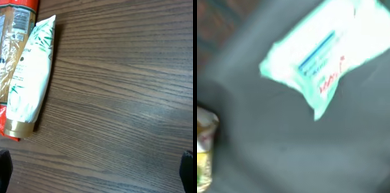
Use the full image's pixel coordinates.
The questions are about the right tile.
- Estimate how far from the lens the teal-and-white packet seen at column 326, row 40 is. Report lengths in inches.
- 10.3 in
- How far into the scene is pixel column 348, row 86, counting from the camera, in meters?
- 0.277 m
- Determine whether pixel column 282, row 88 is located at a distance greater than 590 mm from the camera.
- No
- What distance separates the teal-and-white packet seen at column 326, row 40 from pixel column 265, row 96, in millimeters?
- 85 mm
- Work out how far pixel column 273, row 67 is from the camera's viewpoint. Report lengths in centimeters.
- 27.3 cm
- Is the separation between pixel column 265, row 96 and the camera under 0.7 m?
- Yes
